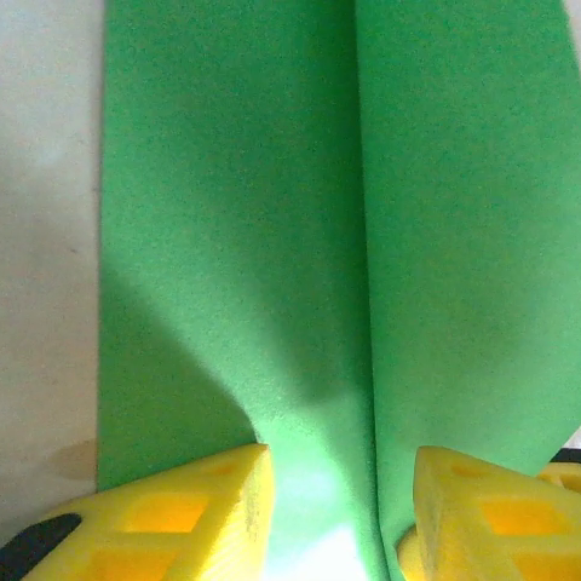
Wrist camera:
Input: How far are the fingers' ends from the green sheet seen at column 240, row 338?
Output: about 3.5 centimetres
